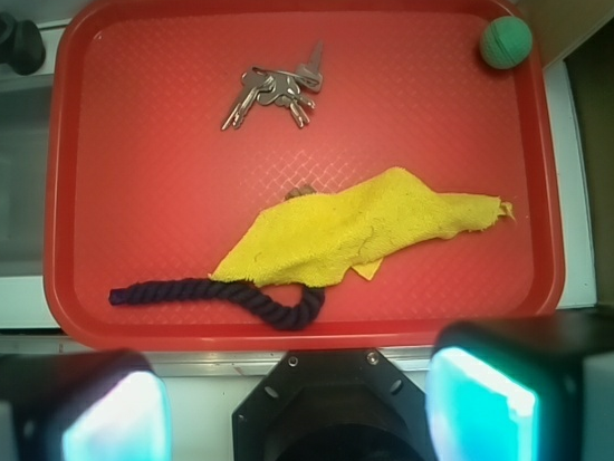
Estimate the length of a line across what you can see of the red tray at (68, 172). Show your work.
Real size ~ 40.9 cm
Edge pixels: (47, 174), (552, 157)
Size in the image = sqrt((552 - 47)**2 + (174 - 157)**2) = 505 px
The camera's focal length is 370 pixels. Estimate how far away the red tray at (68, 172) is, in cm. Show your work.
Depth = focal length * real size / size in the image = 370 * 40.9 / 505 = 30.0 cm
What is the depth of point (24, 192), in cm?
29.3
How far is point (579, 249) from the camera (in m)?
0.307
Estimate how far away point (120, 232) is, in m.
0.290
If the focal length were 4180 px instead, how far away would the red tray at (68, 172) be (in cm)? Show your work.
Depth = focal length * real size / size in the image = 4180 * 40.9 / 505 = 338.5 cm
